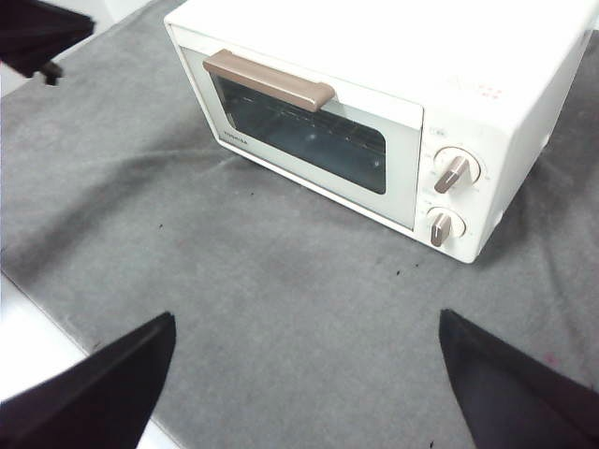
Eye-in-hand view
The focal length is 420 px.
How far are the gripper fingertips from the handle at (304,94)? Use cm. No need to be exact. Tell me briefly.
Approximately 26 cm.
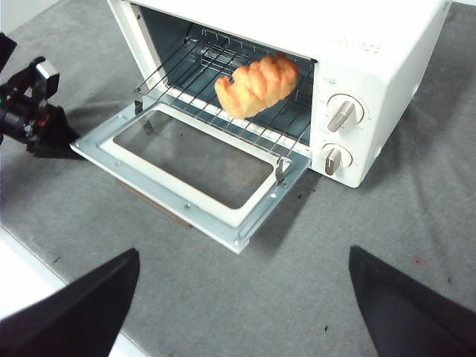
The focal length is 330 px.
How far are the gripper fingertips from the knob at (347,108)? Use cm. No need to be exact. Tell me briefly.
Approximately 23 cm.
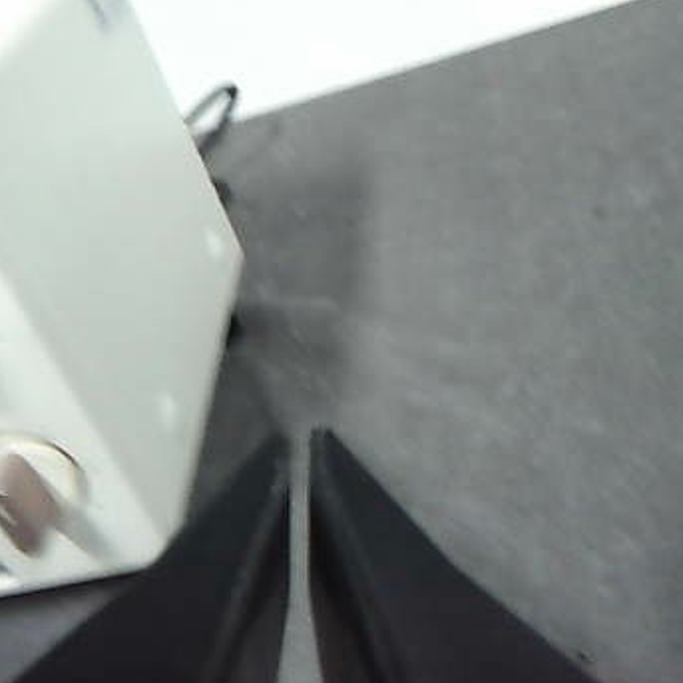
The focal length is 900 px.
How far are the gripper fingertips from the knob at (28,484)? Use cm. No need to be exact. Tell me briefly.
Approximately 20 cm.
